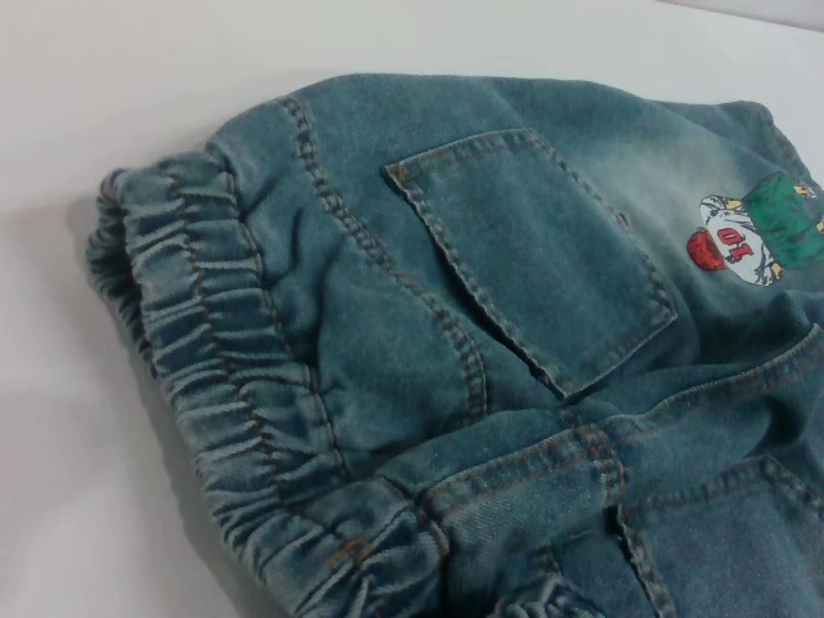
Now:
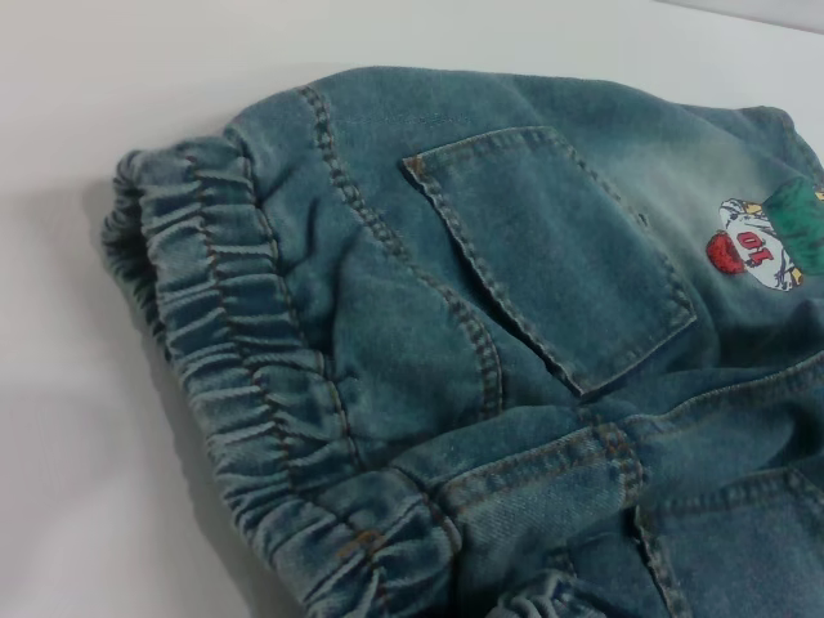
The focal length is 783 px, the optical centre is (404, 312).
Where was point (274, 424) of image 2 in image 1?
[261, 439]
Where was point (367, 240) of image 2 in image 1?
[351, 249]
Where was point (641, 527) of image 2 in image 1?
[623, 523]
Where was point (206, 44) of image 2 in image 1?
[187, 56]
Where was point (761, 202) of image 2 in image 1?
[741, 198]
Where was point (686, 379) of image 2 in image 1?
[666, 379]
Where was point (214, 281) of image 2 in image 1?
[199, 297]
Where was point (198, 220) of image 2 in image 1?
[182, 238]
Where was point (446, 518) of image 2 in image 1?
[432, 522]
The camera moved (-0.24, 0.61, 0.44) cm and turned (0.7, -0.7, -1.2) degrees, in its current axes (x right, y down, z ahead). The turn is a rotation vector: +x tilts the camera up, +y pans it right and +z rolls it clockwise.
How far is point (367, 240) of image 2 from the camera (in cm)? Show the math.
Match in image 1: (351, 249)
Lens distortion: small
With the camera's turn undone = (351, 249) rotated by (-0.7, 0.7, 1.2) degrees = (362, 258)
Disparity in y = 258 - 240 = 18 px
Pixels from centre = 258 - 312 = -54 px
Depth = (focal length * move down - pixels from centre * move ahead) / disparity = (783 * 0.61 - (-54) * 0.44) / 18 = (477.63 - (-23.76)) / 18 = 501.39 / 18 = 27.9 cm
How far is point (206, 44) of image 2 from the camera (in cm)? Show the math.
Match in image 1: (187, 56)
Lens distortion: small
With the camera's turn undone = (187, 56) rotated by (-0.7, 0.7, 1.2) degrees = (203, 63)
Disparity in y = 63 - 44 = 19 px
Pixels from centre = 63 - 312 = -249 px
Depth = (focal length * move down - pixels from centre * move ahead) / disparity = (783 * 0.61 - (-249) * 0.44) / 19 = (477.63 - (-109.56)) / 19 = 587.19 / 19 = 30.9 cm
